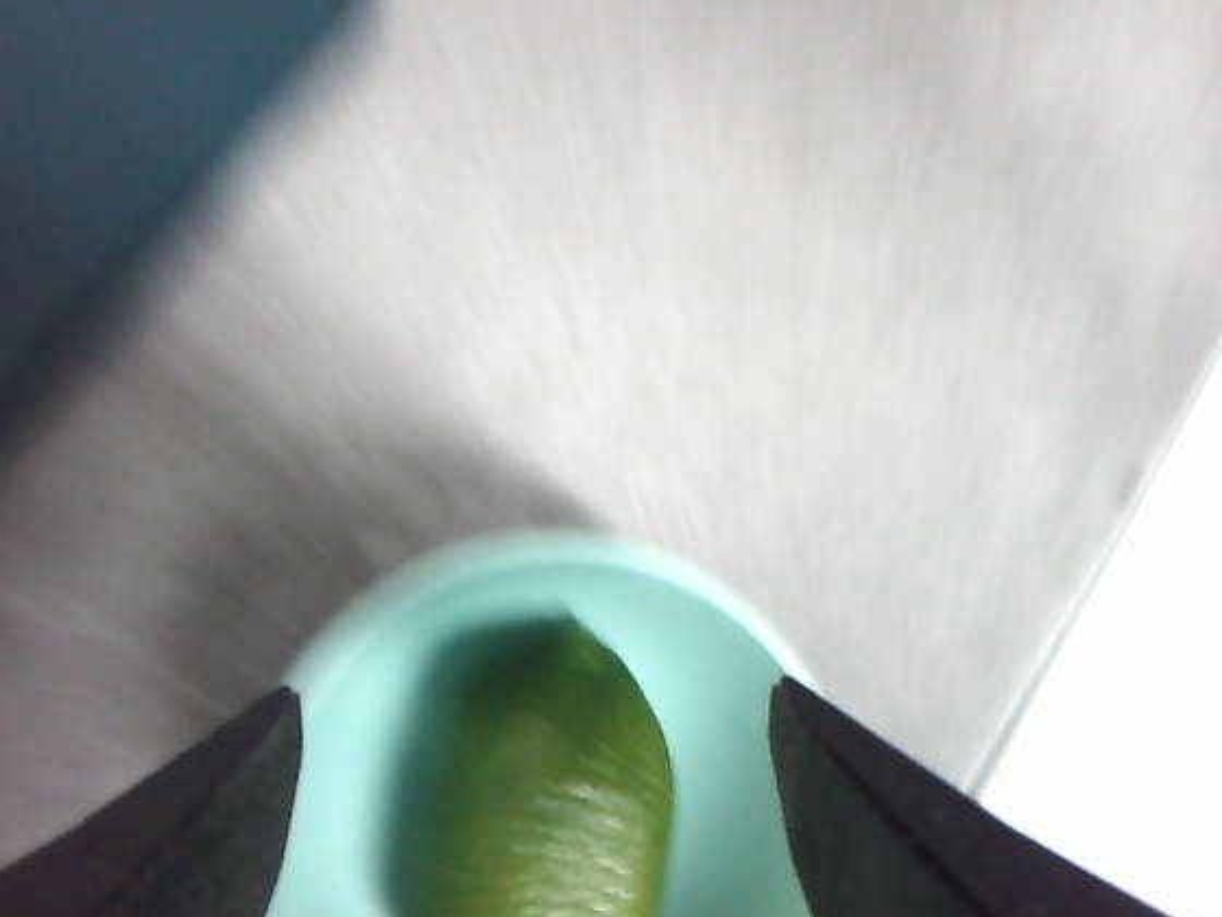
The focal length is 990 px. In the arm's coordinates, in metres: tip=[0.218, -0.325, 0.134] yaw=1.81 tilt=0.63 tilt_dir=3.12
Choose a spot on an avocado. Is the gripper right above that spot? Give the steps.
Avocado: pixel (546, 841)
Where the gripper would land: (473, 715)
Offset right in the image: about 0.013 m
Offset up in the image: about -0.023 m
Image right, in the arm's axes = (cos(yaw), sin(yaw)) = (cos(1.81), sin(1.81)) = (-0.237, 0.972)
Image up, in the arm's axes = (-sin(yaw), cos(yaw)) = (-0.972, -0.237)
Move = offset right * image right + offset up * image up = 0.013 * (-0.237, 0.972) + (-0.023) * (-0.972, -0.237) = (0.019, 0.018) m
Target = tip + move = (0.218, -0.325) + (0.019, 0.018) = (0.237, -0.307) m
Distance to move = sqrt(0.019^2 + 0.018^2) = 0.026 m
Lined up (within 0.02 m)? 0.026 >= 0.02, so no
